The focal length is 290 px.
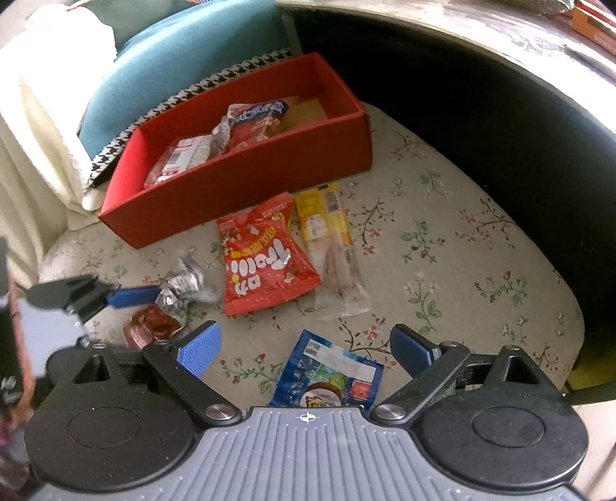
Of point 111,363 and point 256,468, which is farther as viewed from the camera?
point 111,363

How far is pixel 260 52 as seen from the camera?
0.35 m

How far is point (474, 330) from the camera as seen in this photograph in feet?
0.62

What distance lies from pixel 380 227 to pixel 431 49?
16.4 cm

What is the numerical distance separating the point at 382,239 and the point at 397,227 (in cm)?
1.8

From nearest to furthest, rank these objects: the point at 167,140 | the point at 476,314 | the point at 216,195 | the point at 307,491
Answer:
the point at 307,491 < the point at 476,314 < the point at 216,195 < the point at 167,140

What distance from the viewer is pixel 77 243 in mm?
340

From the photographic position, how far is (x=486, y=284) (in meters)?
0.20

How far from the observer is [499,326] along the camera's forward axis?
184mm

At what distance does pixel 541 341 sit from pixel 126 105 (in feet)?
1.79

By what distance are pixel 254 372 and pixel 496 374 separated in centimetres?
17.8

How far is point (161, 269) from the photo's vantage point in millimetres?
271

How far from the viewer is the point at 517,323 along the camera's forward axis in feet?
0.59

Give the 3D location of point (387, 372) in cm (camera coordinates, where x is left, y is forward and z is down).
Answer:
(-5.8, 19.1, 8.0)

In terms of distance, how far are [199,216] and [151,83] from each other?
23.2 centimetres

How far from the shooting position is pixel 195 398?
6.0cm

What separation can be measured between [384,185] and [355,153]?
0.04 m

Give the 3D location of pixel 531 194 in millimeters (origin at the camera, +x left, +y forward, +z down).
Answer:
(-182, 176, -55)

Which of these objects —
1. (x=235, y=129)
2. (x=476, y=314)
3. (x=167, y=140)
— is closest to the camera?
(x=476, y=314)

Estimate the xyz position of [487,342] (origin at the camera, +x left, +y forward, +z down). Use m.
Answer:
(-0.137, 0.182, 0.062)

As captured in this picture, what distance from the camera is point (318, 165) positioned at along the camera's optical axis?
252 mm

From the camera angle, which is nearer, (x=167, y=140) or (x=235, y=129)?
(x=235, y=129)

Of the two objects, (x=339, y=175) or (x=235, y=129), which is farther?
(x=235, y=129)
